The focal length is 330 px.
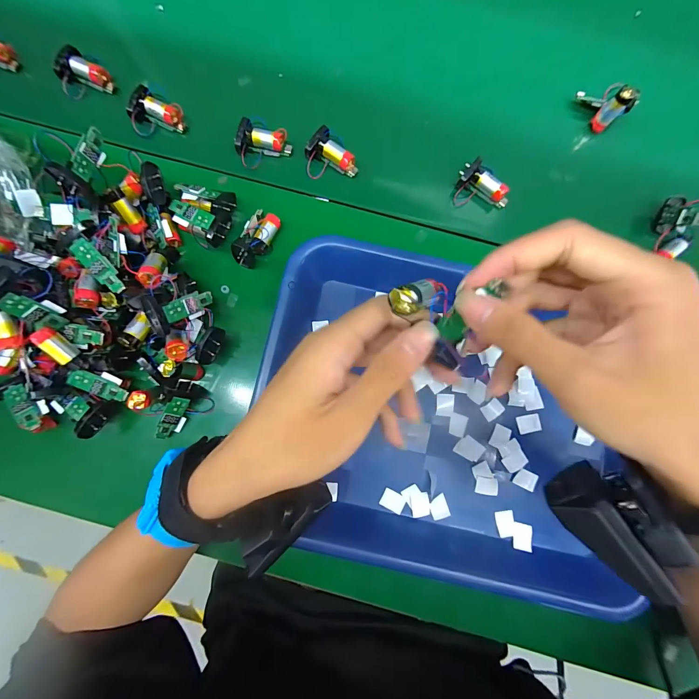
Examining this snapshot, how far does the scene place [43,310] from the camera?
0.761 ft

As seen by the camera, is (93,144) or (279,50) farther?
(279,50)

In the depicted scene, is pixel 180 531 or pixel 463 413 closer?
pixel 180 531

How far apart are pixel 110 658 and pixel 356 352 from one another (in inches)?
10.27

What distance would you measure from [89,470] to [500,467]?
43.6cm

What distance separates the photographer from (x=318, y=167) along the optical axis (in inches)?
12.98

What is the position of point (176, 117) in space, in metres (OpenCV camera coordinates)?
(-0.171, -0.230, 0.325)

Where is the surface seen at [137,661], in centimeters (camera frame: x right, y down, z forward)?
(-14.2, 20.9, 22.1)

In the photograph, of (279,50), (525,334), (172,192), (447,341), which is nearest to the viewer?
(525,334)

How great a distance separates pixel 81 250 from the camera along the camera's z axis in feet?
0.793

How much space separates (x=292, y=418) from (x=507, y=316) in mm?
109

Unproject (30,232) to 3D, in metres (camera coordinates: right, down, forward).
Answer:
(-0.273, -0.100, 0.281)

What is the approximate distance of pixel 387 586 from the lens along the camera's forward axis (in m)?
0.283

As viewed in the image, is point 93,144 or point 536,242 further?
point 93,144

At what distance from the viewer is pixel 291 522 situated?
0.204 metres

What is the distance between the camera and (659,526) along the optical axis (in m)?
0.147

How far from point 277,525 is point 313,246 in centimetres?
21.2

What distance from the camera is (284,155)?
0.331m

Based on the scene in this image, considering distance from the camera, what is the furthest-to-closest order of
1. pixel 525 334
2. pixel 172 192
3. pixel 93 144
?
pixel 172 192
pixel 93 144
pixel 525 334

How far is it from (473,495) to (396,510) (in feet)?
0.225

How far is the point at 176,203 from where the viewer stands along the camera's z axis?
0.292 m

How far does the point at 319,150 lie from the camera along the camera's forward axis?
1.045 feet

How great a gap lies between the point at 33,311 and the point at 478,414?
35.0 centimetres
